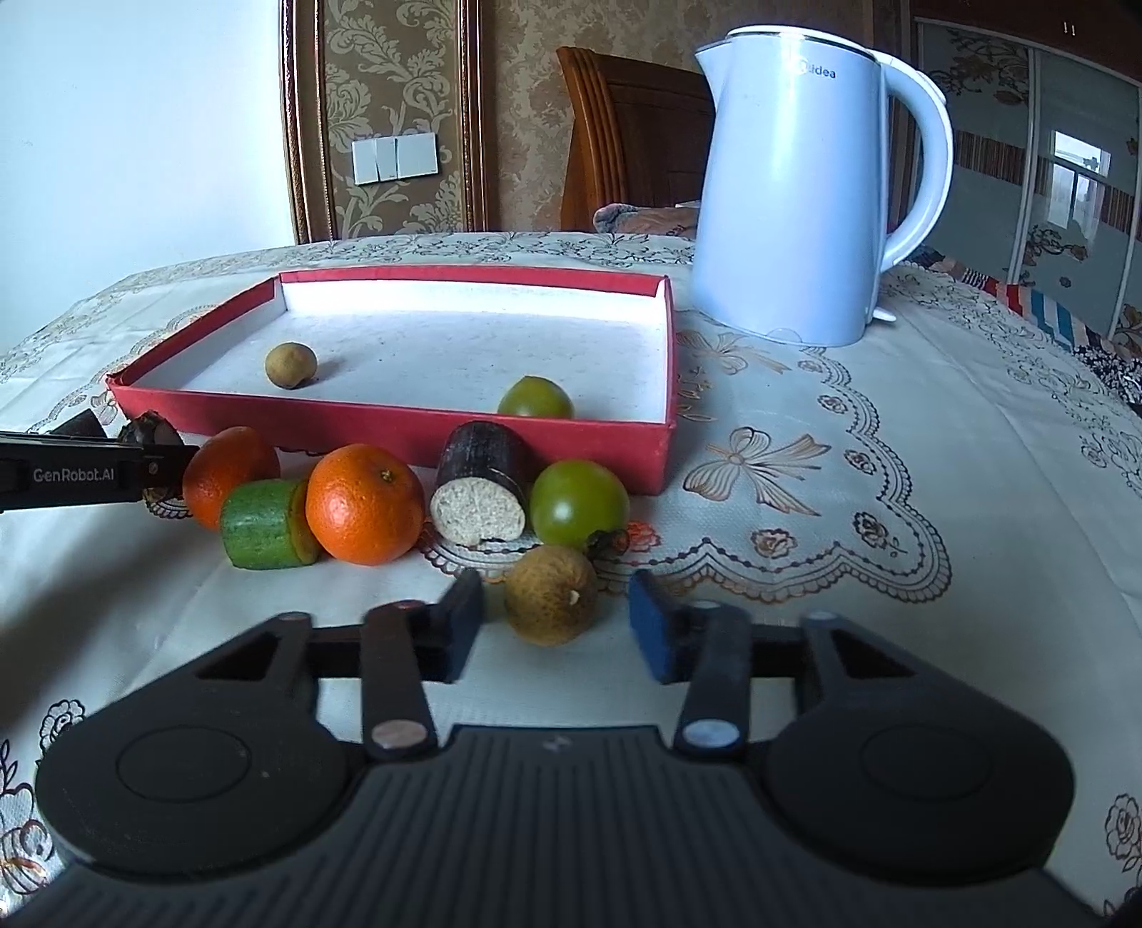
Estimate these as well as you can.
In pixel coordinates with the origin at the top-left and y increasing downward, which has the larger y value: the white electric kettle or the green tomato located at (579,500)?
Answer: the green tomato
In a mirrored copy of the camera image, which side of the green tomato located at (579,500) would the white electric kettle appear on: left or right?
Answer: left
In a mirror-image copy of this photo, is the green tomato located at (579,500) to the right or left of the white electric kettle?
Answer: right
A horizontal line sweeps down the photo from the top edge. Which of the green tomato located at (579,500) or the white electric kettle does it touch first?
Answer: the white electric kettle
